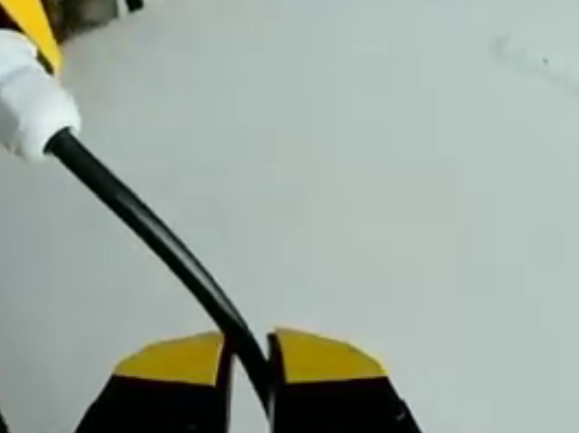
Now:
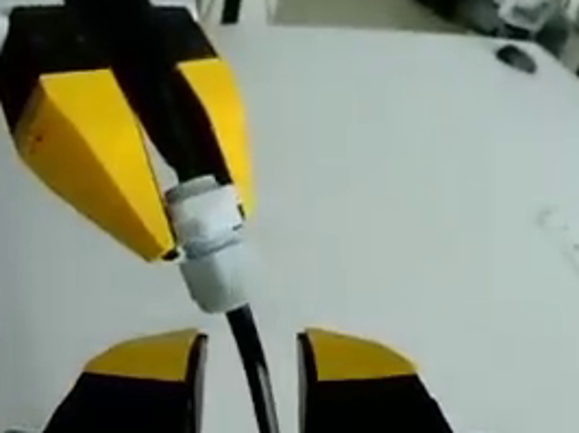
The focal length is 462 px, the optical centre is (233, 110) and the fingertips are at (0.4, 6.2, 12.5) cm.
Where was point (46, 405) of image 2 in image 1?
[71, 413]
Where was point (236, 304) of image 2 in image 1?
[43, 133]
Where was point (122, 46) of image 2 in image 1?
out of view
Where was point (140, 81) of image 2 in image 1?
out of view
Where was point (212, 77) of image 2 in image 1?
out of view
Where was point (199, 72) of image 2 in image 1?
out of view
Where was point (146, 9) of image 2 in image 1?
out of view
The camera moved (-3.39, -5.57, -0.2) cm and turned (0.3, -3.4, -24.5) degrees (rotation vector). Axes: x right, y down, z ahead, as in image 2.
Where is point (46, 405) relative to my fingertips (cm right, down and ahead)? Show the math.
Same point in image 1: (71, 413)
Lens distortion: too large to triangulate
Estimated depth ≈ 22.5 cm
Right of the camera ≈ -11.5 cm
Down from the camera ≈ 18.2 cm
From the fingertips = (right, down, depth) - fingertips = (-11.5, 18.2, 22.5) - (0.4, 6.2, 12.5) = (-11.9, 12.0, 10.0) cm
Would closing now pinch that exact spot? no
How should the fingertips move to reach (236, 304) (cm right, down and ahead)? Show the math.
Same point in image 1: (43, 133)
Lens distortion: large, but it mostly cancels out here
Without the rotation = (43, 133) rotated by (-0.3, 3.4, 24.5) degrees = (80, 61)
Disparity in y = 61 - 304 = -243 px
Pixels from centre = 61 - 110 = -49 px
Depth = (focal length · move down - pixels from centre · move ahead) / disparity = (462 · (-5.57) - (-49) · (-0.2)) / (-243) = (-2573.34 - 9.8) / (-243) = -2583.14 / (-243) = 10.6 cm
Right of the camera ≈ 0.1 cm
Down from the camera ≈ 4.8 cm
From the fingertips = (right, down, depth) - fingertips = (0.1, 4.8, 10.6) - (0.4, 6.2, 12.5) = (-0.3, -1.4, -1.9) cm
Would closing now pinch that exact spot? maybe
